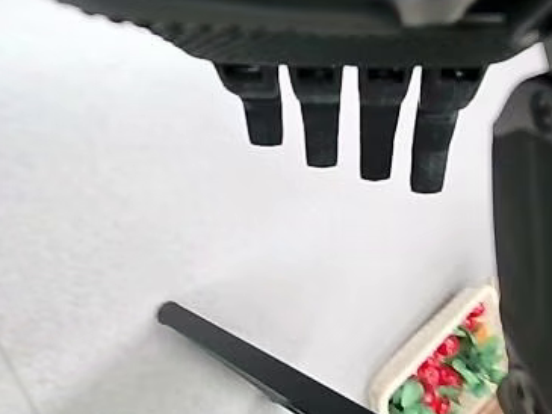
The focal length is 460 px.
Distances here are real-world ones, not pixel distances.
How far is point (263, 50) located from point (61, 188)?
19.11 inches

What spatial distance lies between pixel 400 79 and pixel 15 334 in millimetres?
522

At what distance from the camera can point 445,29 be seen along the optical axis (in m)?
0.064

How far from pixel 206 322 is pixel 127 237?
0.134 metres

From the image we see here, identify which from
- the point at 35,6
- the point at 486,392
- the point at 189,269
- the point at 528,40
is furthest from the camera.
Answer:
the point at 486,392

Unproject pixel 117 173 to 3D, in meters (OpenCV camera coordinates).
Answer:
(-0.173, -0.039, 0.545)

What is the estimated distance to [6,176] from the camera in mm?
483

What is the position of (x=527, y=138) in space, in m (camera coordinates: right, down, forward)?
(0.043, -0.012, 0.073)

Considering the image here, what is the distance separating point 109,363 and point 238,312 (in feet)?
0.583

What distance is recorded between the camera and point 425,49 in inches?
2.78

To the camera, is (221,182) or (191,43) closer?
(191,43)

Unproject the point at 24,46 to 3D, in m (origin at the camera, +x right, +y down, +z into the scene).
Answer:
(-0.234, -0.153, 0.477)

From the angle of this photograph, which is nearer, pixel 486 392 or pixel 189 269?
pixel 189 269

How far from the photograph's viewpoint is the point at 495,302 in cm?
109.4

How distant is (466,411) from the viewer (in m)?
1.052

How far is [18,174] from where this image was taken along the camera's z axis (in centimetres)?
48.9

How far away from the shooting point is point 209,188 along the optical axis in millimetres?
620

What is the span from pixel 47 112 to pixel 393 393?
0.783 metres

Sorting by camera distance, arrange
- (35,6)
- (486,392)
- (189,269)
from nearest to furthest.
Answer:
(35,6)
(189,269)
(486,392)

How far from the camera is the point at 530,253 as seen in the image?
0.079m

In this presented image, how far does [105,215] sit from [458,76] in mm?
509

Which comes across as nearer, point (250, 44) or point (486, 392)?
point (250, 44)

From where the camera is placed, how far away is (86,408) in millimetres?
558
